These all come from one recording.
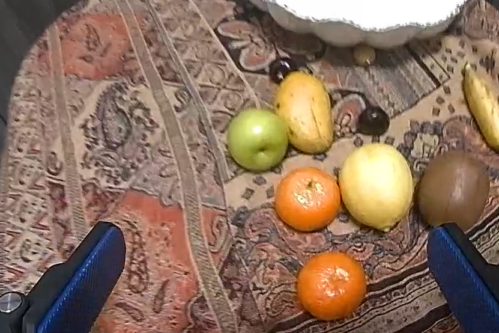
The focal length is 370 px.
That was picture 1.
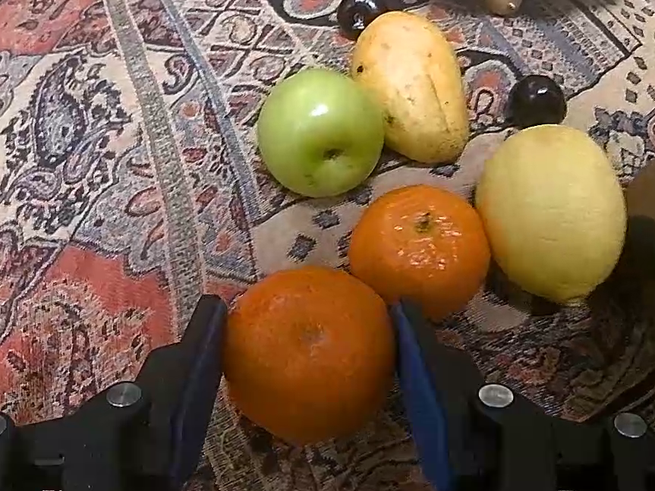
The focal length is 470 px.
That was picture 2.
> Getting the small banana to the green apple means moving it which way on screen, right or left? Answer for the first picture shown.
left
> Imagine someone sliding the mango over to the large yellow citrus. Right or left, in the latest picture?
right
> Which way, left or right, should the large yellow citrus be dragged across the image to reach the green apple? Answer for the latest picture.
left
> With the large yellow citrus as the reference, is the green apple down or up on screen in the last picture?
up
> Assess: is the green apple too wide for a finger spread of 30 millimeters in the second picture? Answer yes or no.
yes
